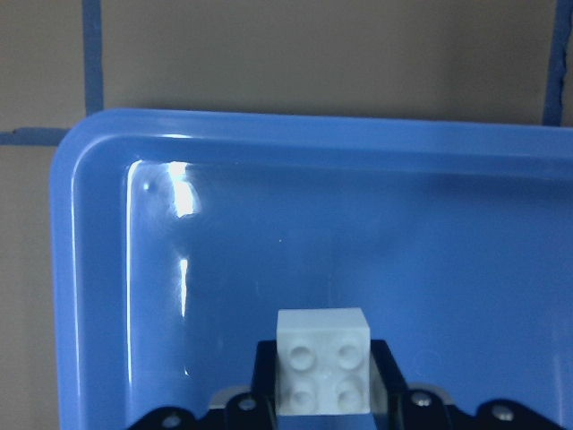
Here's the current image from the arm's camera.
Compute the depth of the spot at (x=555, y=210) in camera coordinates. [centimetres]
around 22.3 centimetres
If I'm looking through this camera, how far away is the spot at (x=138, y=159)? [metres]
around 0.219 metres
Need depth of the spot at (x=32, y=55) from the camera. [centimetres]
around 21.7 centimetres
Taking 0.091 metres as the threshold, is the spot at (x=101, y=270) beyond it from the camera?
yep
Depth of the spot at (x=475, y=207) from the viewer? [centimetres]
around 22.3 centimetres
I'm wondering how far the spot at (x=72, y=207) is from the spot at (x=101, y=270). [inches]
around 1.5 inches
